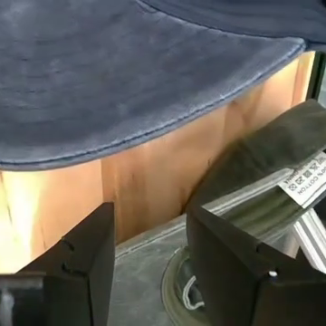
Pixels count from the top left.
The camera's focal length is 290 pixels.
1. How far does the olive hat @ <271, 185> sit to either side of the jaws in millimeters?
right: 68 millimetres
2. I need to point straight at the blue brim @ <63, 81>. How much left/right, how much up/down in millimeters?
left: 30 millimetres and up: 49 millimetres
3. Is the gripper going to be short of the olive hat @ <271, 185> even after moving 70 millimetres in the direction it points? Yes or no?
no
